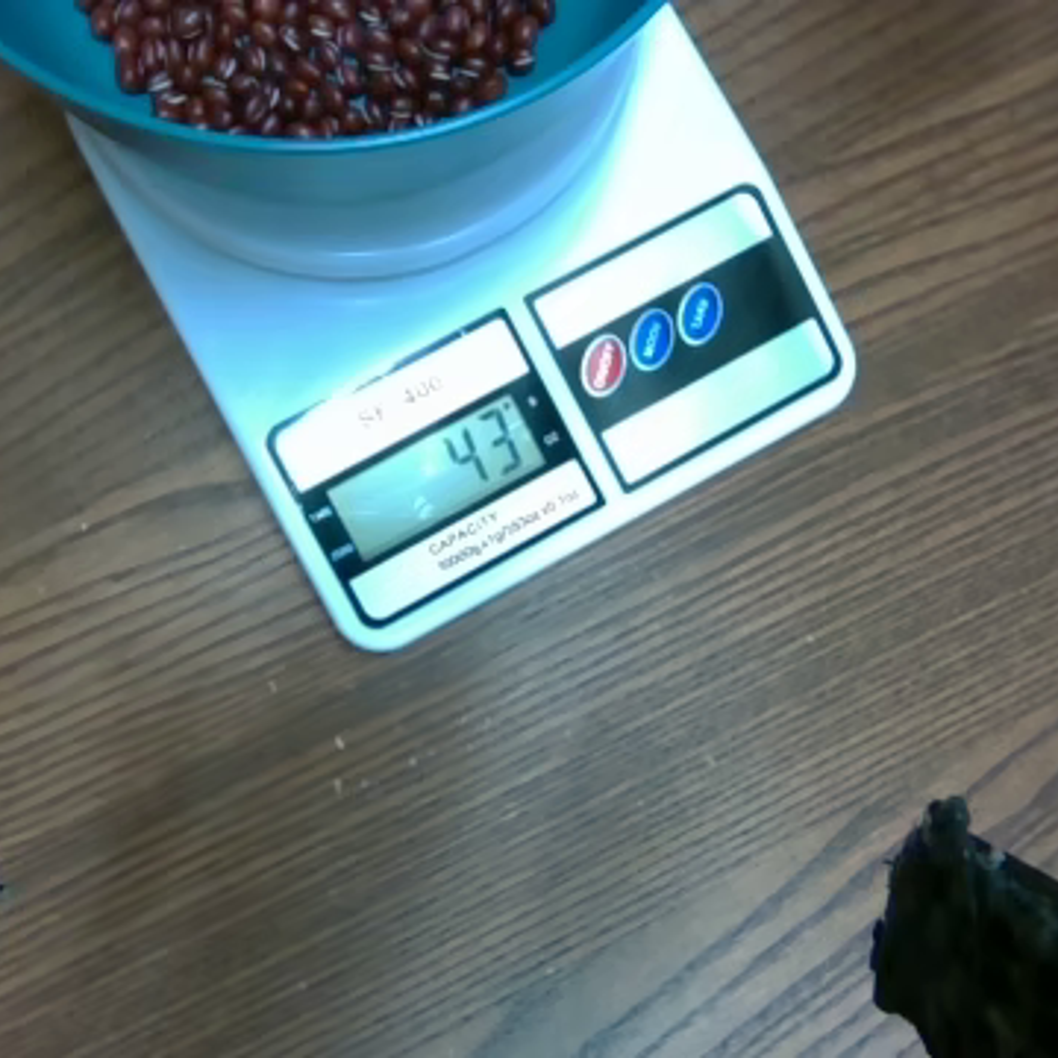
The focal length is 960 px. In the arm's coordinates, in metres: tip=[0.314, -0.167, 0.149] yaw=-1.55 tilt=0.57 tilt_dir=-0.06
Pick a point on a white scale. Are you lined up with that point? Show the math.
White scale: at (498, 354)
Where the gripper would land: (417, 730)
Offset right in the picture: about 0.018 m
Offset up in the picture: about 0.094 m
Picture right, in the arm's axes = (cos(yaw), sin(yaw)) = (cos(-1.55), sin(-1.55)) = (0.021, -1.000)
Picture up, in the arm's axes = (-sin(yaw), cos(yaw)) = (1.000, 0.021)
Move = offset right * picture right + offset up * picture up = 0.018 * (0.021, -1.000) + 0.094 * (1.000, 0.021) = (0.094, -0.016) m
New position = tip + move = (0.314, -0.167) + (0.094, -0.016) = (0.408, -0.183) m
Distance to move = sqrt(0.094^2 + (-0.016)^2) = 0.095 m
Lined up (within 0.02 m)? 0.095 >= 0.02, so no
